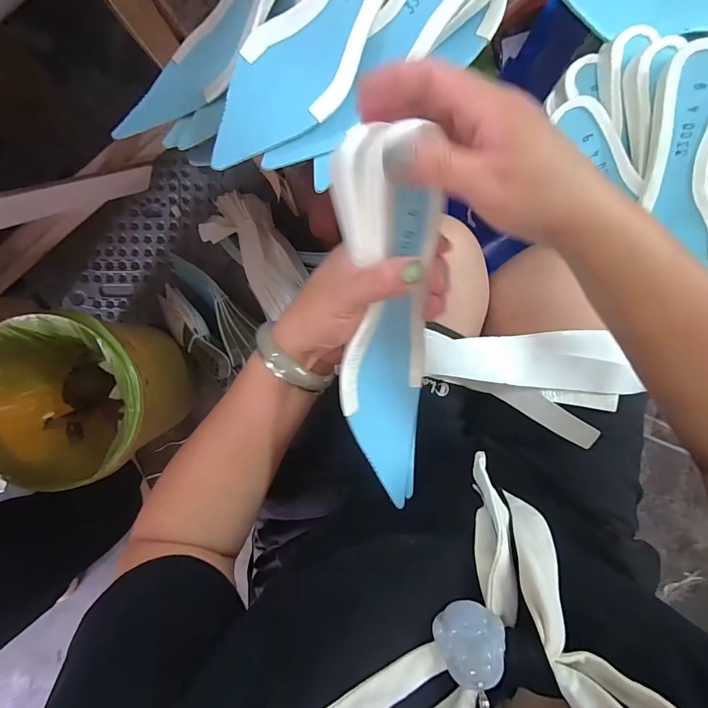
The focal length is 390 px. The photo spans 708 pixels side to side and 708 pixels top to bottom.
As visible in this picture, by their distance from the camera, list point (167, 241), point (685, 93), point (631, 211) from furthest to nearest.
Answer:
1. point (167, 241)
2. point (685, 93)
3. point (631, 211)

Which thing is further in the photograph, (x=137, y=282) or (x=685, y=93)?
(x=137, y=282)

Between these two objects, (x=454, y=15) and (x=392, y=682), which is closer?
(x=392, y=682)

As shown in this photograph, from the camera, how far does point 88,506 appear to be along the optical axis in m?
0.761

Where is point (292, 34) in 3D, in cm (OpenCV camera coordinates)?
(-4.9, -25.2, 31.1)

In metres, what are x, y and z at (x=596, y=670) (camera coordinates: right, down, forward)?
(0.107, 0.140, 0.174)

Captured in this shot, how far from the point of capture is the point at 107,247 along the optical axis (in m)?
0.849

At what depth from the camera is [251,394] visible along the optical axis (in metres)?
0.298

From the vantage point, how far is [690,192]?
1.235 feet

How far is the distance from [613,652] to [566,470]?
0.228 metres

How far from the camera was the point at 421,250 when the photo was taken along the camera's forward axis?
260mm

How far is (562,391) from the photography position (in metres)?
0.393

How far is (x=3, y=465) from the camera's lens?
2.095ft

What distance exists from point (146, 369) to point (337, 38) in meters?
0.534

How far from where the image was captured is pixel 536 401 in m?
0.398

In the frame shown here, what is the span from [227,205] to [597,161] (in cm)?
60.6

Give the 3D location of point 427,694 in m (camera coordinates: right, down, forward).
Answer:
(0.032, 0.148, 0.171)

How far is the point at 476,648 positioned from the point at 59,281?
39.33 inches

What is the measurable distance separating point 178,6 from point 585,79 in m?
0.406

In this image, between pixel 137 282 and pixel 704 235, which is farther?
pixel 137 282

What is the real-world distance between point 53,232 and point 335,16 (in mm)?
608

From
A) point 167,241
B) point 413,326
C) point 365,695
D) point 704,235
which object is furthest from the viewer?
point 167,241

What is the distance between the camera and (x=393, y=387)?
0.992ft
